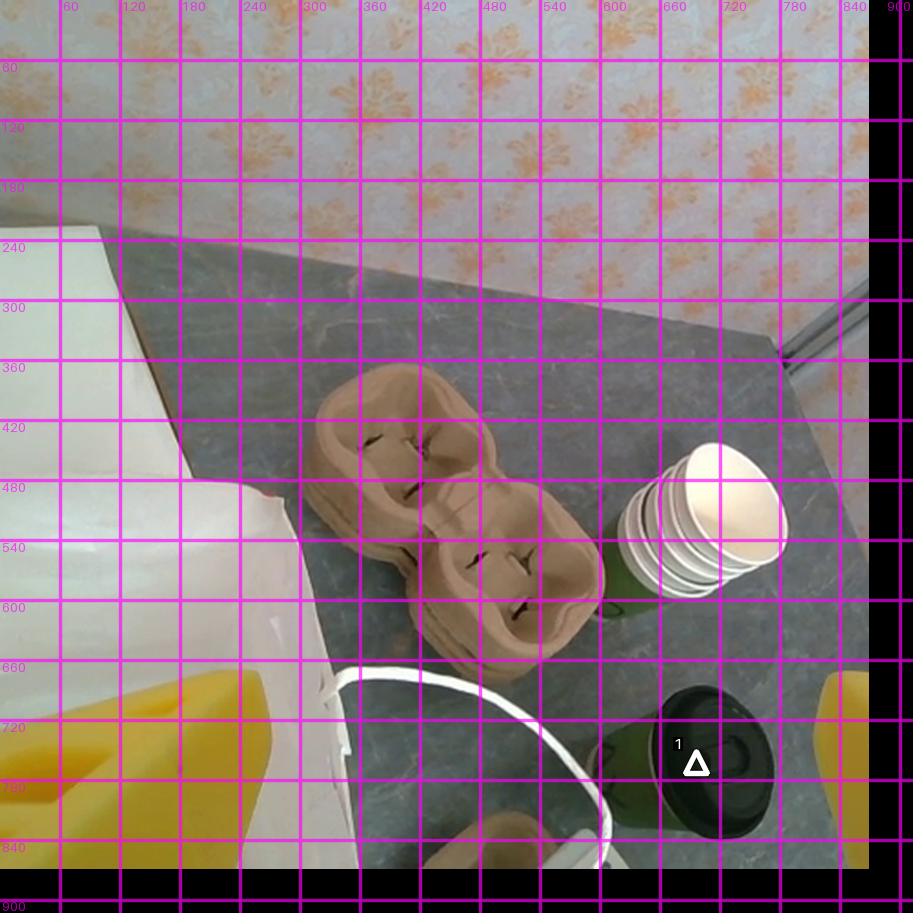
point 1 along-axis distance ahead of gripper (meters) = 0.225
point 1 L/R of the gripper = right
